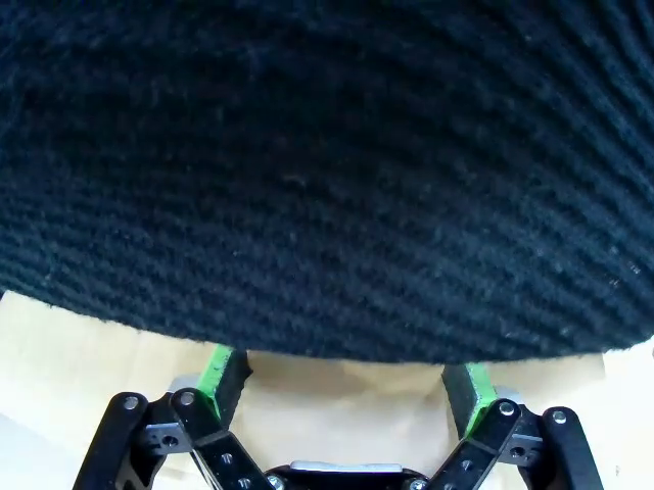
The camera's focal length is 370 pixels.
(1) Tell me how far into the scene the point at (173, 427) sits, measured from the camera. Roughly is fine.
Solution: It's 4 in away.
